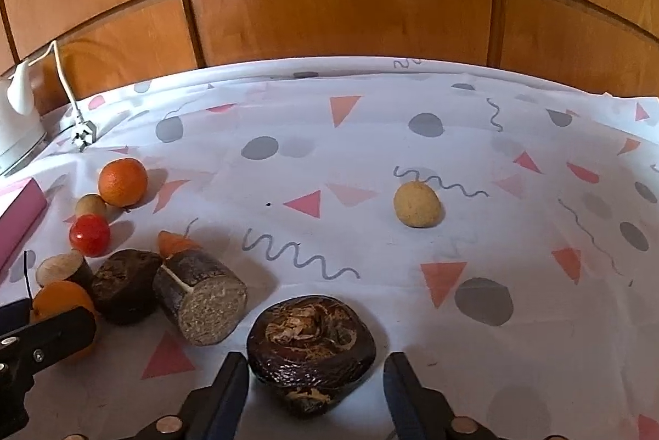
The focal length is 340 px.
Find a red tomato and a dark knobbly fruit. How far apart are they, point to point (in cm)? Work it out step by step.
Red tomato: pixel (89, 234), depth: about 17.9 cm
Dark knobbly fruit: pixel (309, 347), depth: about 11.4 cm
Difference in the image plane: about 14.9 cm
Depth difference = 17.9 - 11.4 = 6.5 cm
Distance = sqrt(difference in the image plane^2 + depth difference^2) = sqrt(14.9^2 + 6.5^2) = 16.3 cm
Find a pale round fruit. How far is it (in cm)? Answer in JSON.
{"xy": [415, 201], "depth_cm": 17.7}
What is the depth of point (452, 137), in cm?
24.8
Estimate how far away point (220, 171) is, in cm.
24.3
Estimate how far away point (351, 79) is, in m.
0.338
